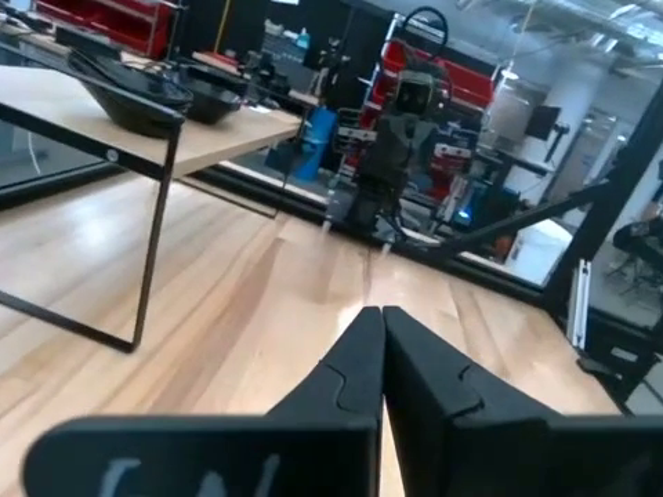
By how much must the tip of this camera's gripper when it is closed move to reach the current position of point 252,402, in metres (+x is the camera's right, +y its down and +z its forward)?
(-0.072, 0.095, 0.225)

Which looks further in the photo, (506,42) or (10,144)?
(506,42)

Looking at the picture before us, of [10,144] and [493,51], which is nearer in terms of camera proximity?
[10,144]

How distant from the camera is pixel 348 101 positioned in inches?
175.36

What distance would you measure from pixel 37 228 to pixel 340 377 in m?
0.48

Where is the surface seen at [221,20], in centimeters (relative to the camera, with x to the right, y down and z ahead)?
(-100.5, -209.8, 412.8)

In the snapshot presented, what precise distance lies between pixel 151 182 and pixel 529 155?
409.8 centimetres

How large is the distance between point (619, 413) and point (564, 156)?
432.0 centimetres

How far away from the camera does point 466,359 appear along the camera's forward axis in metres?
0.07

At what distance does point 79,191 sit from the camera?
0.56 meters

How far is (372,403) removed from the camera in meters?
0.06

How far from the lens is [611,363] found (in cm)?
77.0

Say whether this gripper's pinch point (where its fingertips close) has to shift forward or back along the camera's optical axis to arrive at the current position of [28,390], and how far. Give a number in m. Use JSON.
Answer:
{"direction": "forward", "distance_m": 0.169}

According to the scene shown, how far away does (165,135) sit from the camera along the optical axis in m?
0.32

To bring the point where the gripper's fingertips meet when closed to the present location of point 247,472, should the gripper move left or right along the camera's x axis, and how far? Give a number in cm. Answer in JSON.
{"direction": "left", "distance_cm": 2.0}

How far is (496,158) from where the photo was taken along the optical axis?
4.19 meters

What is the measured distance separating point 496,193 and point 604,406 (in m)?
3.92

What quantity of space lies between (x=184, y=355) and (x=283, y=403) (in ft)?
1.04

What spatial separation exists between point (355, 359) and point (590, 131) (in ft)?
15.94

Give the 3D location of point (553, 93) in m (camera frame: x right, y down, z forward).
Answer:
(2.080, -1.457, 4.124)

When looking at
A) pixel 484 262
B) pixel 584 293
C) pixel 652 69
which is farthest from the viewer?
pixel 652 69

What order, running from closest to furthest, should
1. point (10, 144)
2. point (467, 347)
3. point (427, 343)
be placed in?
point (427, 343)
point (467, 347)
point (10, 144)

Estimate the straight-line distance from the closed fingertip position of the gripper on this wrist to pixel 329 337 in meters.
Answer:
0.35

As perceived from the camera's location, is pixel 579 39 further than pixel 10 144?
Yes

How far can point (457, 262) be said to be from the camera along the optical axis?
0.77 meters

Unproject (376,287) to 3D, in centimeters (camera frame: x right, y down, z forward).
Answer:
(6.1, 5.3, 60.6)

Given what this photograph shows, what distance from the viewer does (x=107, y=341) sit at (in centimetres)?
33.7
